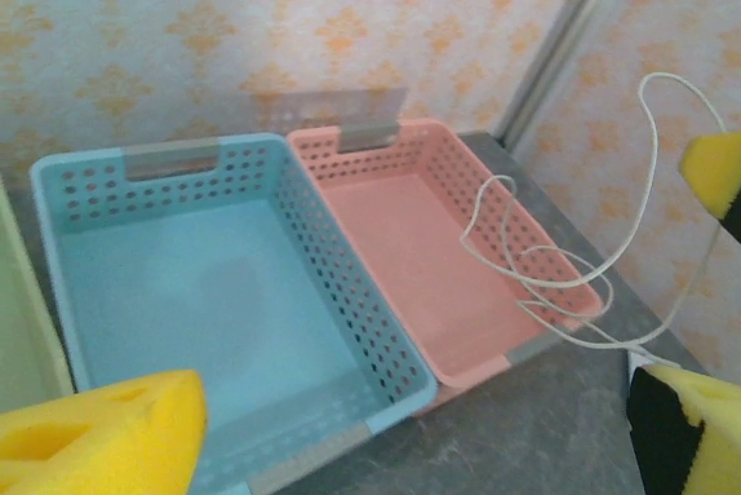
Moving the pale yellow basket @ (32, 359) which way, left or right, would make it less off-centre in the picture?
=> Right
One statement says the blue basket @ (199, 255) is right of the image centre; another says it is left. Which should be rejected, the first or the second?
=> The first
If the camera pans steadily, which direction, left or right, keeps the pale yellow basket @ (32, 359) in view the longest?
=> Left
